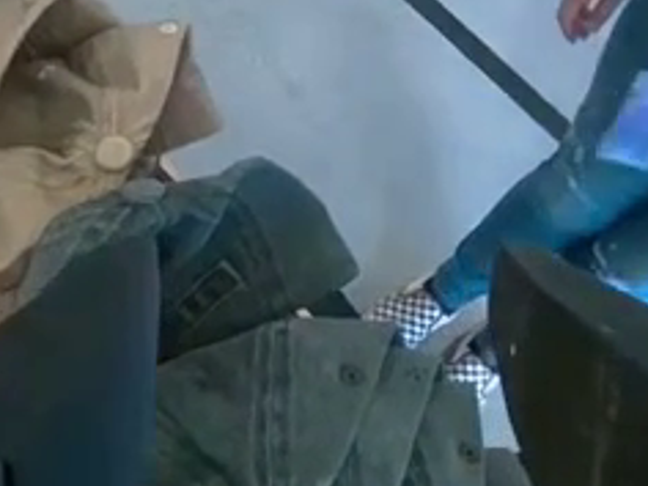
point [435, 385] depth estimate ... 15.2 in.
viewer distance to point [67, 418] ... 2.7 in.
farther one between point [394, 48] and point [273, 171] ... Point [394, 48].
Euclidean distance point [394, 48] to point [635, 127] ... 42.9 in.
estimated 3D distance, point [273, 171] to point [67, 418] ... 12.7 in.
